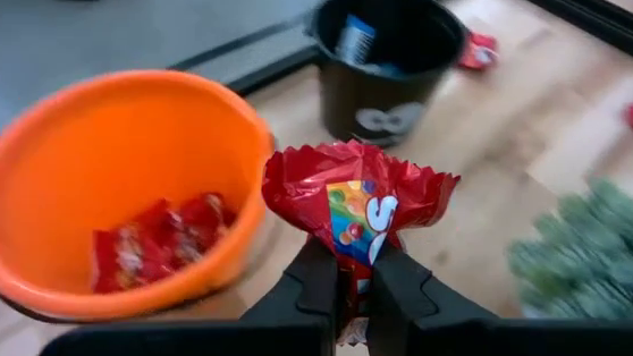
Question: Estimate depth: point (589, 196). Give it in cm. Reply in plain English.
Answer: Point (589, 196) is at a depth of 27 centimeters.

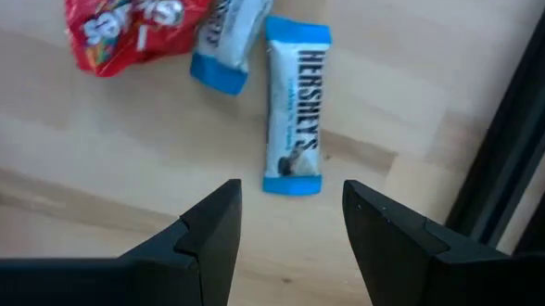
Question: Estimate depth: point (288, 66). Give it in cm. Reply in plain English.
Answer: Point (288, 66) is at a depth of 15 centimeters.

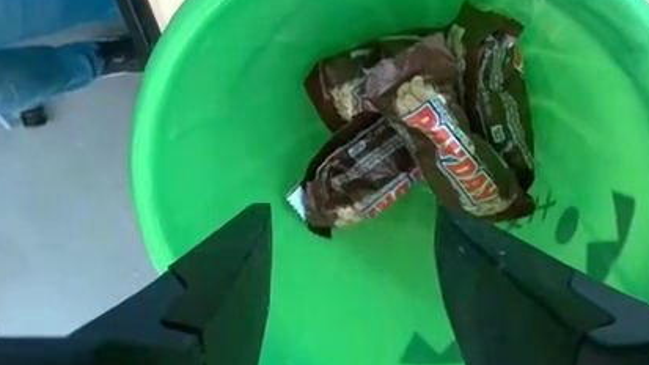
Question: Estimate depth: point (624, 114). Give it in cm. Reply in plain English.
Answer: Point (624, 114) is at a depth of 14 centimeters.

